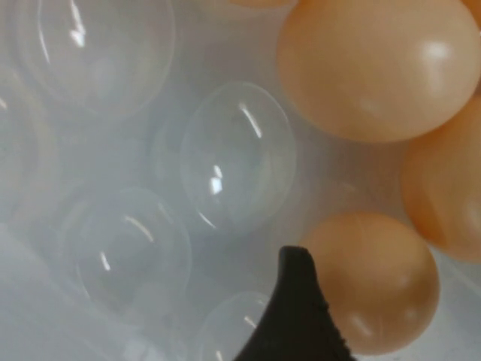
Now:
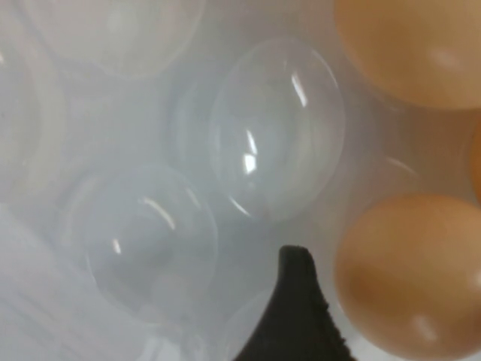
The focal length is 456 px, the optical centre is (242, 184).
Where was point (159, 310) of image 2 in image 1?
[142, 315]
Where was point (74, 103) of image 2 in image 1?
[65, 138]
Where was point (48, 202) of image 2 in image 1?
[43, 222]
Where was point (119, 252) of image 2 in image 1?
[106, 264]
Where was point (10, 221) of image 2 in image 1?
[10, 239]
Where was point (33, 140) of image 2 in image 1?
[30, 169]
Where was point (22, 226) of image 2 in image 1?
[20, 243]
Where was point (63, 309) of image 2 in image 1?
[57, 316]
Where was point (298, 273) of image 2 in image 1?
on the gripper
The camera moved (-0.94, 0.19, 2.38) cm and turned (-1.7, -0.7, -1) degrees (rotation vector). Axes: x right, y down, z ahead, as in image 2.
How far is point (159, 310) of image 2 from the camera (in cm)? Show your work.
Same point in image 1: (142, 315)
Lens distortion: small
With the camera's turn undone = (142, 315) rotated by (1.7, 0.7, 1) degrees = (146, 298)
Disparity in x = 146 - 159 = -13 px
Pixels from centre = 146 - 242 = -96 px
Depth = (focal length · move right - pixels from centre · move ahead) / disparity = (456 · (-0.94) - (-96) · 2.38) / (-13) = (-428.64 - (-228.48)) / (-13) = -200.16 / (-13) = 15.4 cm
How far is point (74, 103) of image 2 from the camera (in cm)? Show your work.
Same point in image 1: (65, 138)
Lens distortion: small
With the camera's turn undone = (65, 138) rotated by (1.7, 0.7, 1) degrees = (72, 121)
Disparity in y = 121 - 103 = 18 px
Pixels from centre = 121 - 184 = -63 px
Depth = (focal length · move down - pixels from centre · move ahead) / disparity = (456 · 0.19 - (-63) · 2.38) / 18 = (86.64 - (-149.94)) / 18 = 236.58 / 18 = 13.1 cm
